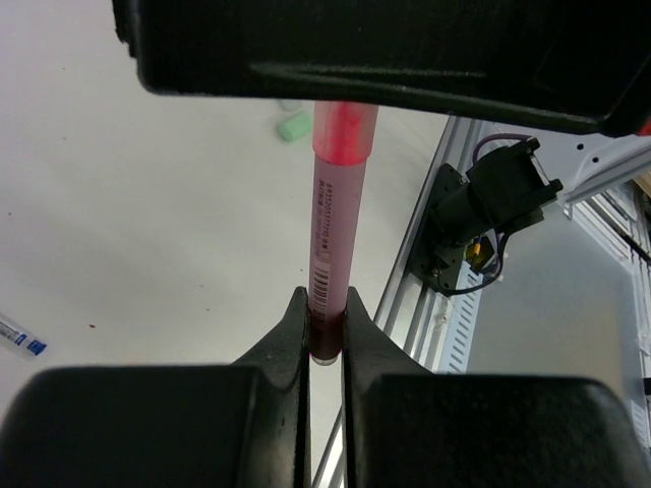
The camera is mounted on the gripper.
In this picture, how far from the camera is the spot at x=0, y=382?
239 millimeters.

closest to cam between the spot at x=634, y=261 and the spot at x=460, y=69?
The spot at x=460, y=69.

If you stretched a string from the spot at x=215, y=344 straight to the spot at x=0, y=382, how long would it be?
133 millimeters.

What's the 3D distance the spot at x=460, y=69 to the spot at x=527, y=426?
54 millimeters.

